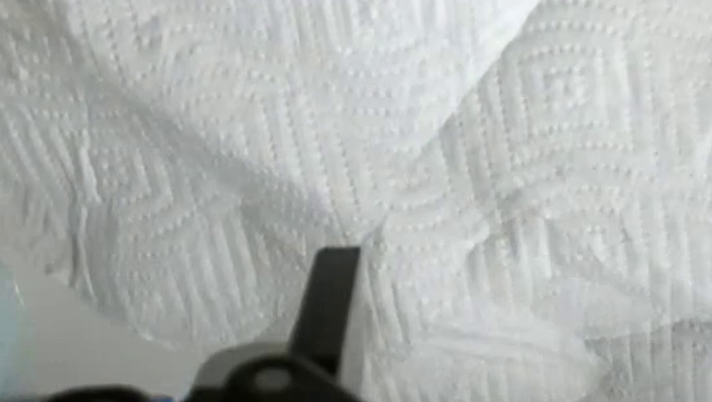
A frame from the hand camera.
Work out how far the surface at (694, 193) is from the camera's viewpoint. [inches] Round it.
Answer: About 12 inches from the camera.
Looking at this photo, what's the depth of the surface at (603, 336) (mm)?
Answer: Estimated at 335 millimeters.
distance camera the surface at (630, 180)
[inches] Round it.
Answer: 12 inches from the camera.
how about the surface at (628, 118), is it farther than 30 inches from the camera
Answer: nope
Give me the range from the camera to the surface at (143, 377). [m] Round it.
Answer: About 0.36 meters from the camera.
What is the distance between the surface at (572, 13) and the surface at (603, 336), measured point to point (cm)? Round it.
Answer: My estimate is 12 centimeters.
